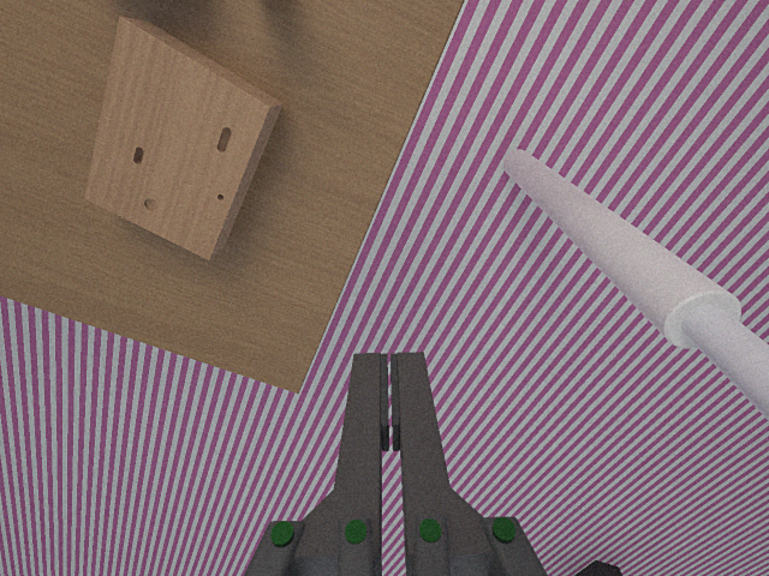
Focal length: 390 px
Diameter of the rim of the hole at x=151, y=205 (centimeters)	1.5
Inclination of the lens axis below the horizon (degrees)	60
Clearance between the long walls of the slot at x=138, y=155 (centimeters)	0.8
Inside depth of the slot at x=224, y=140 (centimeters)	0.7
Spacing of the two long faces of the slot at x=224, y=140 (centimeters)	0.9
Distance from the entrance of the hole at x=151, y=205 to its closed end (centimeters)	0.4
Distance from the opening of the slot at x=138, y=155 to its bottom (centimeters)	0.9
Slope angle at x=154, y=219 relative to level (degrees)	0
